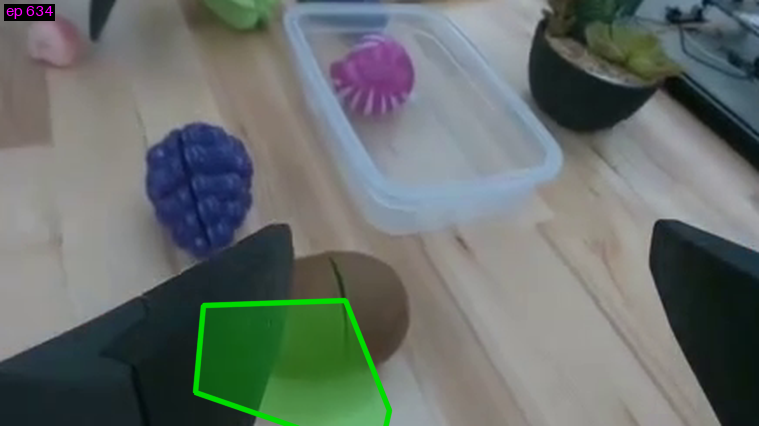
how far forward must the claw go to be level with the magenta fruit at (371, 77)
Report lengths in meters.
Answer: 0.250
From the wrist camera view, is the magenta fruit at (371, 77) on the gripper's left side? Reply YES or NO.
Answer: YES
